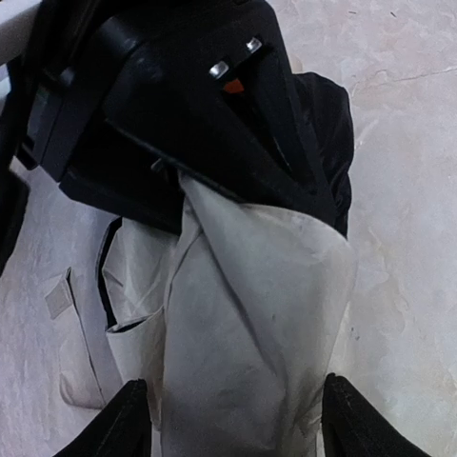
Prompt: Please estimate the fingertips' distance from the point at (240, 314). Answer in centimeters. No need to be exact.
Response: 3 cm.

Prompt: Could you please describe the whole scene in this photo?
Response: A black mechanical device with small metal screws reaches in from the upper left, over a pale, creased piece of material that looks like fabric or a soft bag. Two dark gripper tips show at the bottom edge. Behind them is a light, stone-like surface with faint marks and veins.

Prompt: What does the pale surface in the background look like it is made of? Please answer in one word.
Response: Stone

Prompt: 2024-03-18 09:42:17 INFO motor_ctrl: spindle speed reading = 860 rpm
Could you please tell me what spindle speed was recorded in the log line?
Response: The recorded spindle speed was 860 rpm.

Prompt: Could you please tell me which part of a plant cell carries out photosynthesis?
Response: The chloroplast

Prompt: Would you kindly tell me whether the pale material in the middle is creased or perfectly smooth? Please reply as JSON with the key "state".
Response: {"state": "creased"}

